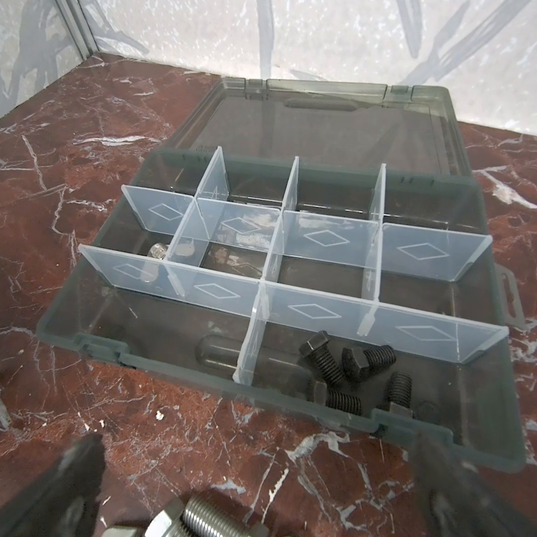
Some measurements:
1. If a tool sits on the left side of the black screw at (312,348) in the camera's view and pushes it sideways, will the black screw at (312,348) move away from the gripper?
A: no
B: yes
B: yes
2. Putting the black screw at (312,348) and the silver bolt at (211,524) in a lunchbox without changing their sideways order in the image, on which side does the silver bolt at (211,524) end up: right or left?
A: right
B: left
B: left
